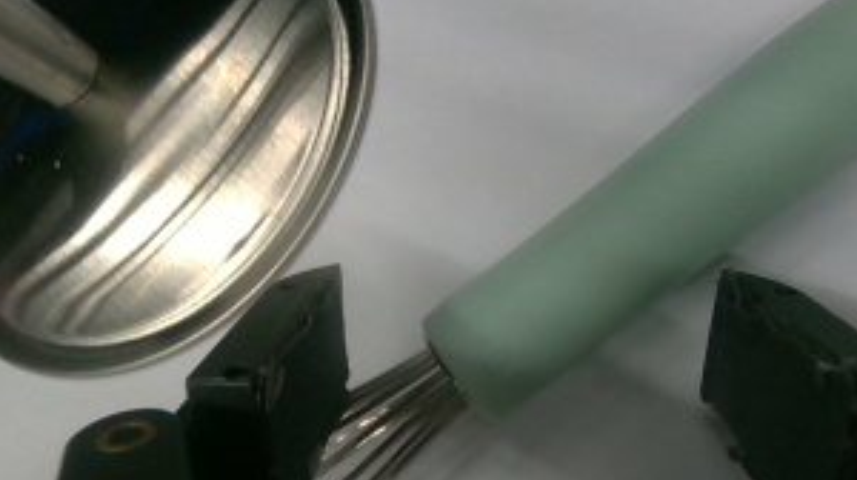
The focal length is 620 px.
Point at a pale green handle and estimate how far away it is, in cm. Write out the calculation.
Location: (838, 78)
Endpoints: (706, 95), (787, 202)
Span in pixels = √((787 - 706)² + (202 - 95)²) = 134 px
Real span ≈ 2.4 cm
Depth = focal length × real span / span in pixels = 620 × 2.4 / 134 = 11.1 cm
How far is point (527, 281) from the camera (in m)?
0.11
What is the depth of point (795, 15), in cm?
12.6
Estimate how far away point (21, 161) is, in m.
0.18
